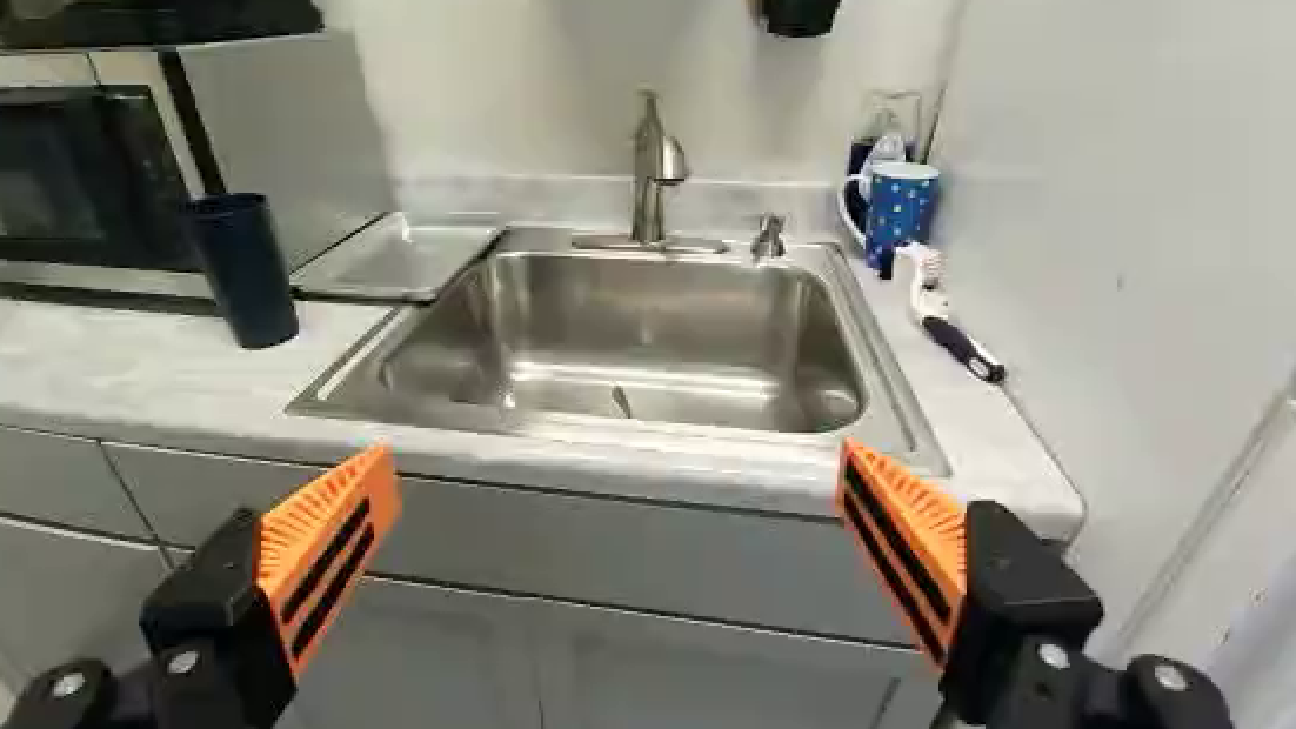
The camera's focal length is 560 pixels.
### Is the counter seen at x=97, y=365 or the sink seen at x=650, y=271 the nearer one?
The counter, it seems.

### Need the dark blue cup seen at x=245, y=271's length.
close to 18 cm

### Calculate the distance from the tray seen at x=398, y=257 to the counter seen at x=97, y=365.
My estimate is 40 cm.

### What distance is there between the microwave seen at x=36, y=168 and the small pump seen at x=767, y=236?
Estimated: 99 cm.

